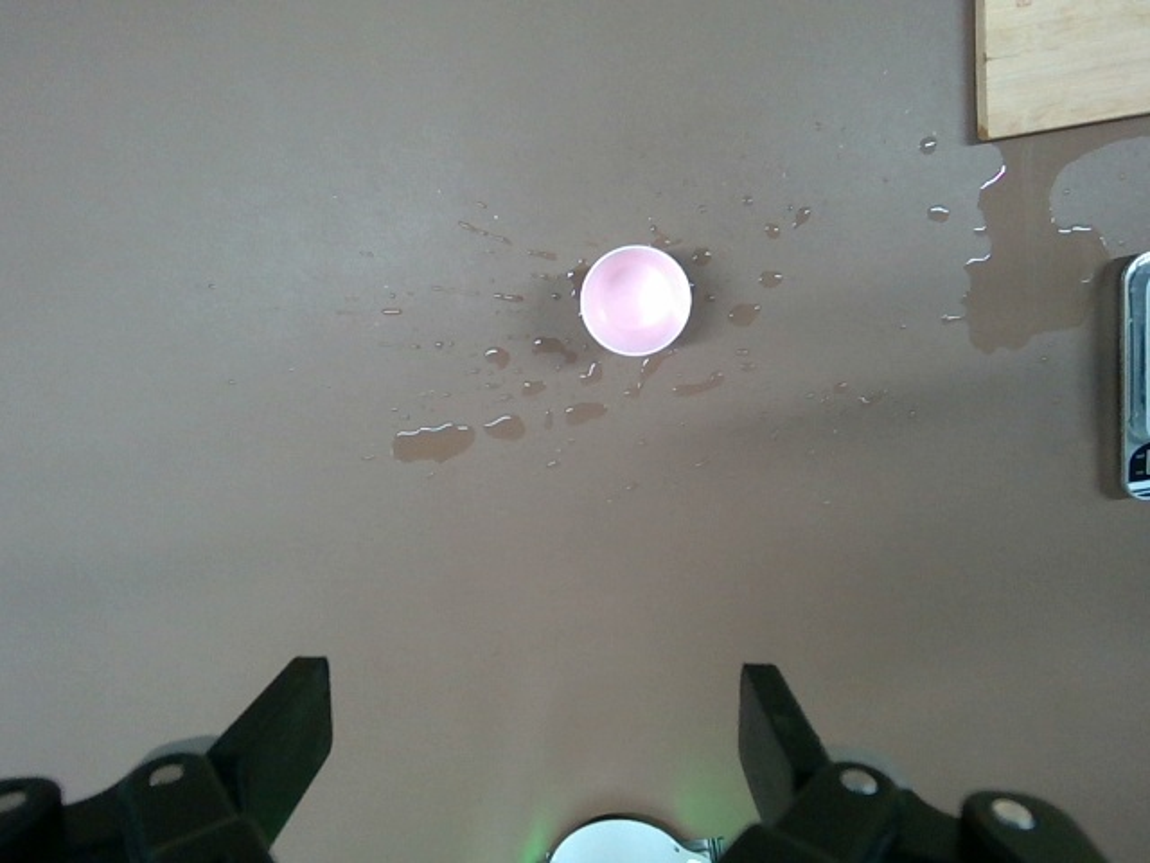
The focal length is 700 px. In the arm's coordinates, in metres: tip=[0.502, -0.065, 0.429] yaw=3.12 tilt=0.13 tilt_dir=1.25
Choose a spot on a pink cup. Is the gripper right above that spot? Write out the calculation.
Pink cup: at (636, 288)
Where the gripper would land: (587, 405)
Offset right in the picture ≈ 0.040 m
Offset up in the picture ≈ 0.096 m
Picture right, in the arm's axes = (cos(yaw), sin(yaw)) = (cos(3.12), sin(3.12)) = (-1.000, 0.022)
Picture up, in the arm's axes = (-sin(yaw), cos(yaw)) = (-0.022, -1.000)
Move = offset right · picture right + offset up · picture up = 0.040 · (-1.000, 0.022) + 0.096 · (-0.022, -1.000) = (-0.042, -0.095) m
Goal = tip + move = (0.502, -0.065) + (-0.042, -0.095) = (0.460, -0.160) m
Length of the move = √((-0.042)² + (-0.095)²) = 0.104 m
Lined up (within 0.02 m)? 0.104 ≥ 0.02, so no
